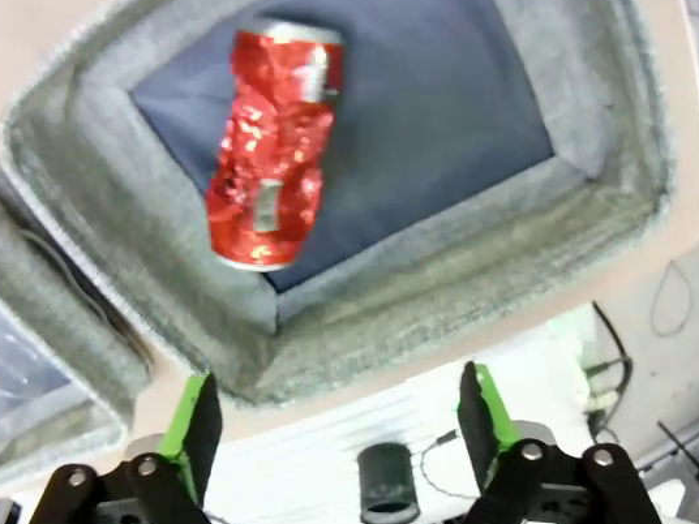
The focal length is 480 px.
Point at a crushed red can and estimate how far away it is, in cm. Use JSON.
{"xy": [265, 189], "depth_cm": 23.6}
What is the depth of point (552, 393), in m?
0.434
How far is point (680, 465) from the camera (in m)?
1.836
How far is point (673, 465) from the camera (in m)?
1.836
